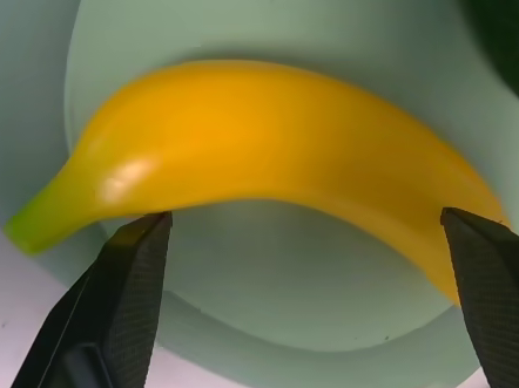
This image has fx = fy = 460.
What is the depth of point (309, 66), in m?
0.13
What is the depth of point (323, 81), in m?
0.12
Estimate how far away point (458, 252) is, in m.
0.11
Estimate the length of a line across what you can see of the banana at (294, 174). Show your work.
Actual size ~ 11.7 cm
Edge pixels: (75, 149), (495, 198)
Size in the image = sqrt((495 - 75)**2 + (198 - 149)**2) = 423 px
